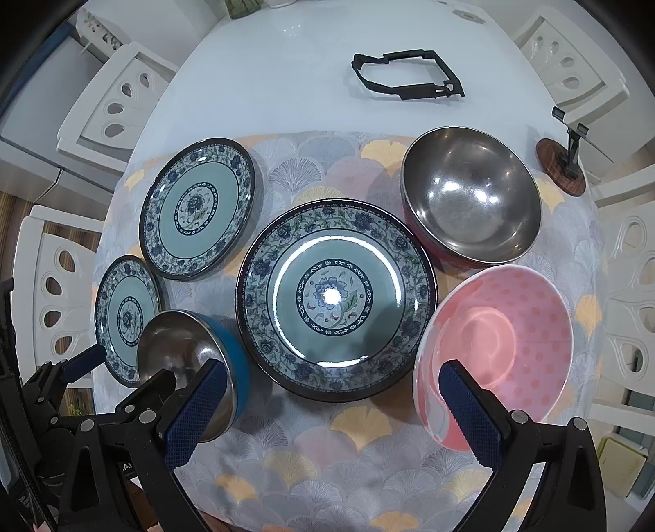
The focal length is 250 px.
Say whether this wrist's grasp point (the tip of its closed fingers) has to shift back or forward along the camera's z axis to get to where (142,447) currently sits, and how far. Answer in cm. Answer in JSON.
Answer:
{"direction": "back", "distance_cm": 8.3}

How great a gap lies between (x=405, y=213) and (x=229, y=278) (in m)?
0.186

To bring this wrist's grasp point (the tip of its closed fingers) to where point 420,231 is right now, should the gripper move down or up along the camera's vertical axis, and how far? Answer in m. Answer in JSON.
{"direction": "up", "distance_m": 0.077}

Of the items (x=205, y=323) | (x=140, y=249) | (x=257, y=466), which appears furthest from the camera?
(x=140, y=249)

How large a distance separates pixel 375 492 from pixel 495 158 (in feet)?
1.205

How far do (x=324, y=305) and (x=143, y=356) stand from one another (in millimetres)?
192

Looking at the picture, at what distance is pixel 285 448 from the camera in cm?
22.9

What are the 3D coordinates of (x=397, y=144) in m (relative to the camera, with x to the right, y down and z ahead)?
(0.078, -0.161, 0.246)

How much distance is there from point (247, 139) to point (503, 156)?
296mm

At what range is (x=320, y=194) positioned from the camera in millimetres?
246

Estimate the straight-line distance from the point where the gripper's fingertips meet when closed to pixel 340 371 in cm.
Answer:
9.8

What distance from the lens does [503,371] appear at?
193 mm

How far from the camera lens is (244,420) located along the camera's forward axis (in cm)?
23.4

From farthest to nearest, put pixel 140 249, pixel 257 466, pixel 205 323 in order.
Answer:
pixel 140 249 → pixel 257 466 → pixel 205 323

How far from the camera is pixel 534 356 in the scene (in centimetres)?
16.6

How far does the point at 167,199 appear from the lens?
270 mm

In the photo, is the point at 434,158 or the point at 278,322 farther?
the point at 278,322

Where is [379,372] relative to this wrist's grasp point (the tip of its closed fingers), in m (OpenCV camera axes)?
(0.043, 0.039, 0.079)

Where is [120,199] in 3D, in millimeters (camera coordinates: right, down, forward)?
(-367, -153, 310)

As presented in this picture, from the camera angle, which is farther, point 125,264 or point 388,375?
point 125,264

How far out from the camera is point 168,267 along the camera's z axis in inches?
10.04

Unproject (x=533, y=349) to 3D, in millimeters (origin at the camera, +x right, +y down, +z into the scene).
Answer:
(187, 58, 168)

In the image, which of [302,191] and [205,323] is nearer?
[205,323]

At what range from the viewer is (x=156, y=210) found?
0.882ft

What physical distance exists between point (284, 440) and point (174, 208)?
0.308 m

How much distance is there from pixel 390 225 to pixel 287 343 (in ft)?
0.477

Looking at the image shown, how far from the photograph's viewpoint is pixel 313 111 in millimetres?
274
